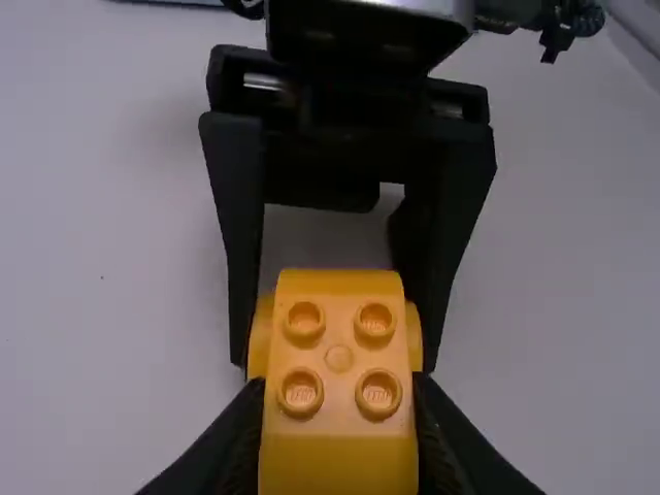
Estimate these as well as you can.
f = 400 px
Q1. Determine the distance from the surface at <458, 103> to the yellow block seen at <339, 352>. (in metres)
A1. Estimated: 0.105 metres.

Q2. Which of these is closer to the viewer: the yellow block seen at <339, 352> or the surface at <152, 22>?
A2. The yellow block seen at <339, 352> sits closer.

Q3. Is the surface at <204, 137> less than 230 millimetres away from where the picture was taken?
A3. Yes

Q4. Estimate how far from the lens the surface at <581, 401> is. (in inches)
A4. The surface at <581, 401> sits about 6.0 inches away.

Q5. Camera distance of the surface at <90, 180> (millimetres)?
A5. Estimated at 212 millimetres.

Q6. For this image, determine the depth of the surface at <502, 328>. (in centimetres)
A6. It's 17.1 centimetres away.

